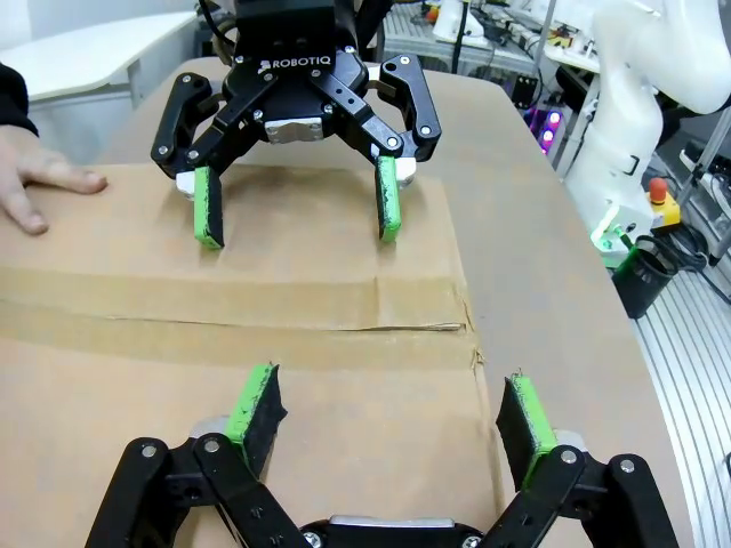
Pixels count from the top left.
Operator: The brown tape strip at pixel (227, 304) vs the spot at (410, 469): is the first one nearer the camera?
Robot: No
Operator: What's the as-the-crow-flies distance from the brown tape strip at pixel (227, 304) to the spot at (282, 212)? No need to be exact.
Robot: About 7cm
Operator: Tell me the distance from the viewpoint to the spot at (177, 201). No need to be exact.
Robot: About 22cm
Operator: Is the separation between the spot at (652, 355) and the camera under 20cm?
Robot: No
